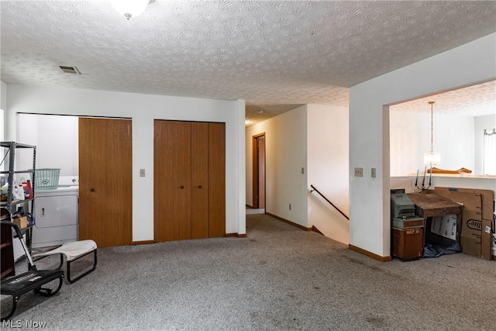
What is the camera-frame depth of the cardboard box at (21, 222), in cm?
291.2
